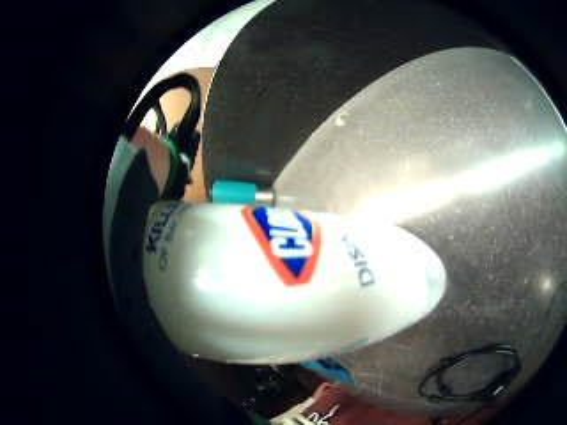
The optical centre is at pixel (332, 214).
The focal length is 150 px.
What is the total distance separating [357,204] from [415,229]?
8.0 cm

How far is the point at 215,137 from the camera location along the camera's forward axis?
18.8cm

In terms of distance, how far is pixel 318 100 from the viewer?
18.5 centimetres

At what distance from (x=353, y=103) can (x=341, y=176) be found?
127mm

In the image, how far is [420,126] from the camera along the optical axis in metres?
0.120

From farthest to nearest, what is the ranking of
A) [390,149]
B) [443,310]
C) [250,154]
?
[250,154]
[390,149]
[443,310]

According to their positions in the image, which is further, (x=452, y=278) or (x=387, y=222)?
(x=387, y=222)

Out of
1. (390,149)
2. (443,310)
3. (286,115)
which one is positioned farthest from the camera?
(286,115)

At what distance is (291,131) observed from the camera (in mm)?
243

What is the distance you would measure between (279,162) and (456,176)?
336 millimetres

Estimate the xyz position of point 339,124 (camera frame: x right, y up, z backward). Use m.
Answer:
(0.011, 0.148, -0.212)

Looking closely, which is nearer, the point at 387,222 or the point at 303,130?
the point at 387,222

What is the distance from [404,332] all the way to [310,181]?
10.77 inches

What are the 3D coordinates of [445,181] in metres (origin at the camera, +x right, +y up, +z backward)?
(0.106, 0.031, -0.107)

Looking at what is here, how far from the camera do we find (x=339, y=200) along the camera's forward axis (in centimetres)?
20.6

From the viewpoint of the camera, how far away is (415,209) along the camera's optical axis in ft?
0.426

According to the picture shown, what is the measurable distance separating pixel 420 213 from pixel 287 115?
24.8 cm

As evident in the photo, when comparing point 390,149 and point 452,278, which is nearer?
point 452,278

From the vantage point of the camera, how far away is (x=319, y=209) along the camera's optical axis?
0.237m

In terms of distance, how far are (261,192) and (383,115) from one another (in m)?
0.327

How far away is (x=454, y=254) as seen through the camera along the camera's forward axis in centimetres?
9.7

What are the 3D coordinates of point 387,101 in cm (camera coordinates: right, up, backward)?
(7.4, 15.2, -14.8)

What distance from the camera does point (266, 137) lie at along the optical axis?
0.782 feet
